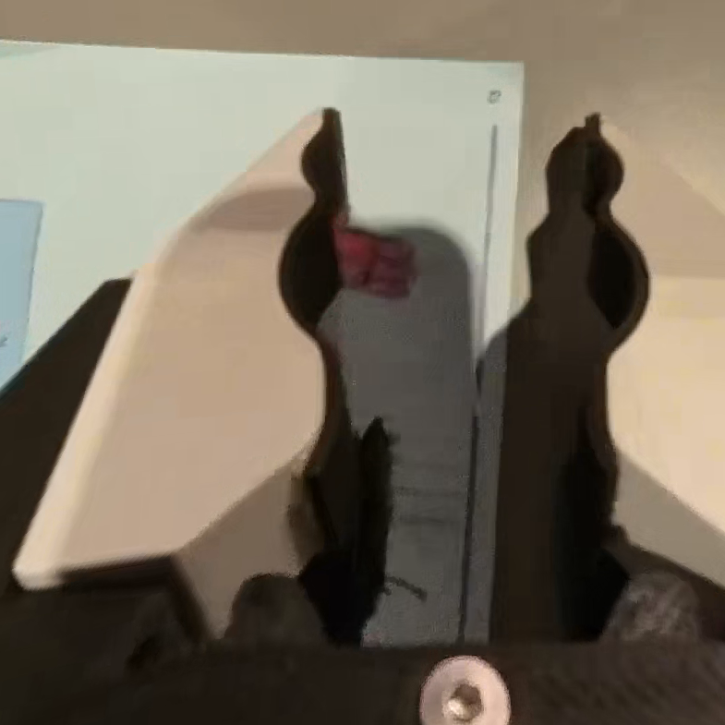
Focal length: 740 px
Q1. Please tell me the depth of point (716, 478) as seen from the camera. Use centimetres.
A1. About 6.9 cm

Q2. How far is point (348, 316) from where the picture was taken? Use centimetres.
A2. About 16.2 cm

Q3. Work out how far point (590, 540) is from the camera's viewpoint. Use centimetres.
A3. About 15.5 cm

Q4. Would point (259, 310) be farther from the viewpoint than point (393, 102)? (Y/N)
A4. N

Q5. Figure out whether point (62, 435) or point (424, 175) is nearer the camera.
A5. Point (62, 435)

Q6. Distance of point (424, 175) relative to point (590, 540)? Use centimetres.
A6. About 8.2 cm

